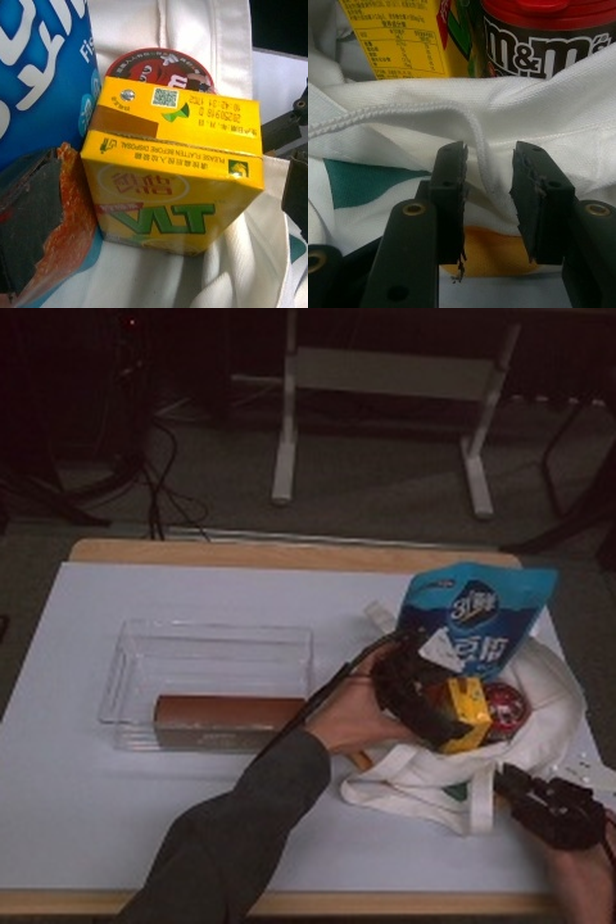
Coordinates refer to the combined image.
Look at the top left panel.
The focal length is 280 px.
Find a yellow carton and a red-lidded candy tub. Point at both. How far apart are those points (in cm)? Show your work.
Yellow carton: at (172, 173), depth ~ 9.4 cm
Red-lidded candy tub: at (161, 63), depth ~ 16.7 cm
Offset across the image ~ 6.1 cm
Depth offset = 16.7 - 9.4 = 7.3 cm
Distance = sqrt(offset across the image**2 + depth offset**2) = sqrt(6.1**2 + 7.3**2) = 9.5 cm
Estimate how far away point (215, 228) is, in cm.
12.9
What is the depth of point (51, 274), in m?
0.114
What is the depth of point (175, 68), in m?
0.165
